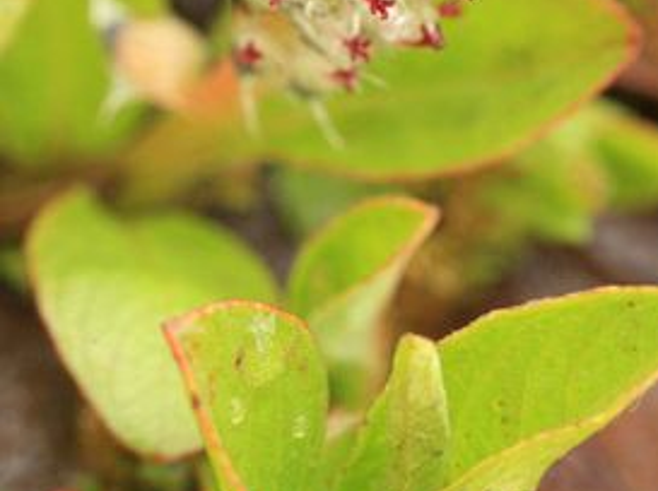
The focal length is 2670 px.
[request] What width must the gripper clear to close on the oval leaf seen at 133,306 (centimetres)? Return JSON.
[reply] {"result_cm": 1.0}
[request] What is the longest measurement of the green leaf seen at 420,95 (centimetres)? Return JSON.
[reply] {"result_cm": 2.3}
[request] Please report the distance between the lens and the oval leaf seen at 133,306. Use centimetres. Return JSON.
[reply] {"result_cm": 11.1}
